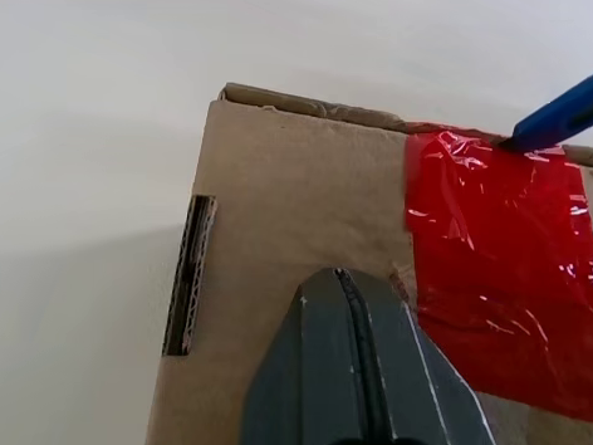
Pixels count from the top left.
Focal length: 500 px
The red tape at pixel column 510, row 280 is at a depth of 106mm.
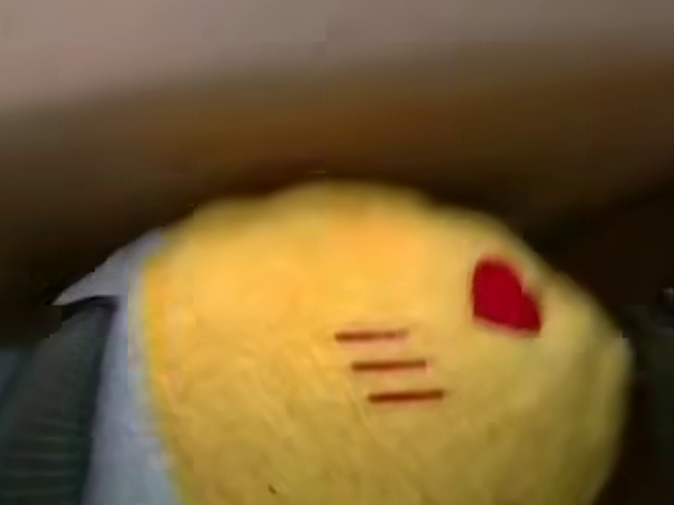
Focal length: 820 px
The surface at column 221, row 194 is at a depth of 104mm.
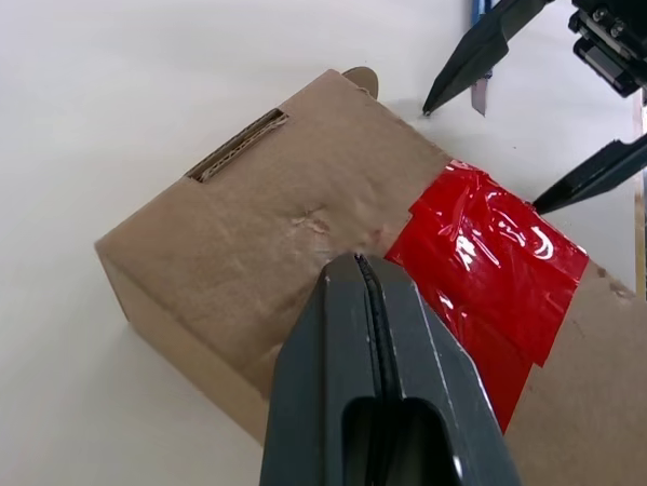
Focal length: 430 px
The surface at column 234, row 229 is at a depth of 105mm.
